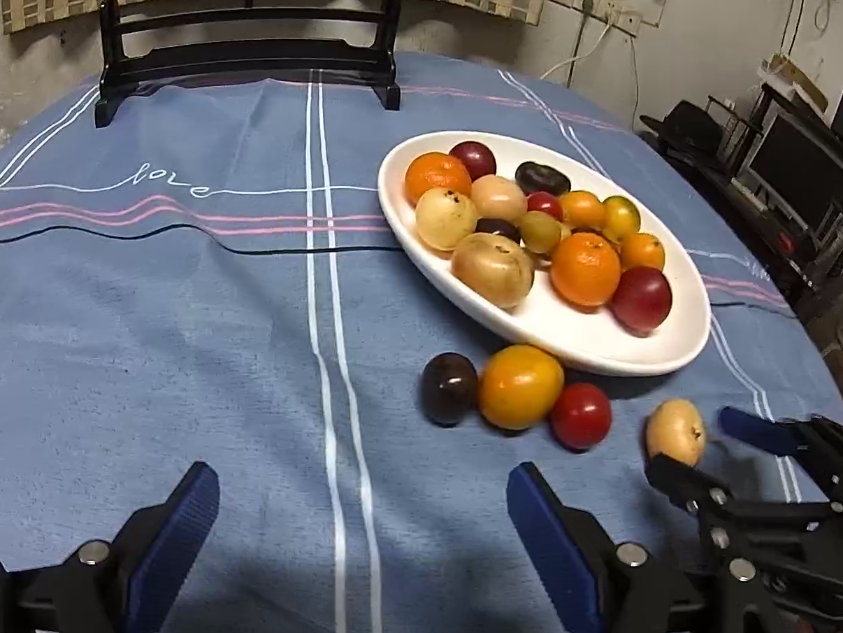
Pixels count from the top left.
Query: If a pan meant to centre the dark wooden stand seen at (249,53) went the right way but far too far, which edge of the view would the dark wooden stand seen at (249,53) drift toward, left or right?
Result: right
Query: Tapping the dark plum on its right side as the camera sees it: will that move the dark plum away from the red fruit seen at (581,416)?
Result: yes
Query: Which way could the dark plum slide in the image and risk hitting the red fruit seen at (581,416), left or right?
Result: right
